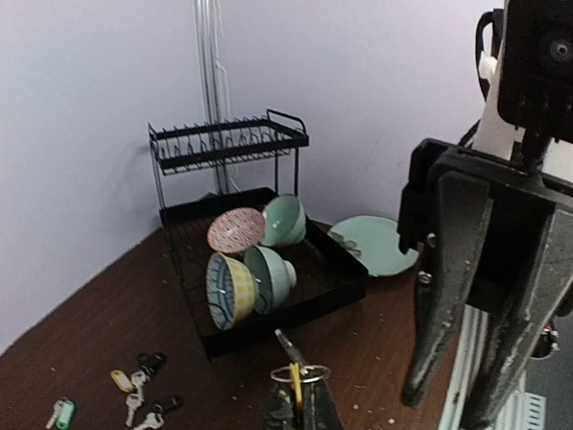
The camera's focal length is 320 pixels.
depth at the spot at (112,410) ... 36.7 cm
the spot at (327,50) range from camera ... 61.3 cm
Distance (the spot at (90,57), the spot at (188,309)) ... 51.9 cm
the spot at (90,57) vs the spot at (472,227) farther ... the spot at (90,57)
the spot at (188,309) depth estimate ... 54.1 cm
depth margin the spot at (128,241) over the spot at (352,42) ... 11.4 cm
